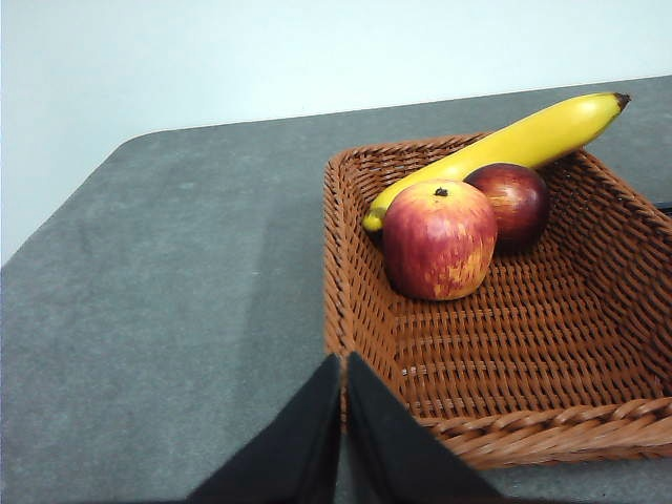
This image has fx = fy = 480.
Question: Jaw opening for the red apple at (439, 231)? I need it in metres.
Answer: Roughly 0.067 metres.

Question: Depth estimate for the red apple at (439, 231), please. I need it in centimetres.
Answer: Roughly 26.9 centimetres.

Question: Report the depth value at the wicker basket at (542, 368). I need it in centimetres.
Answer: Roughly 25.7 centimetres.

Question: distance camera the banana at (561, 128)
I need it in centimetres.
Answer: Roughly 33.7 centimetres.

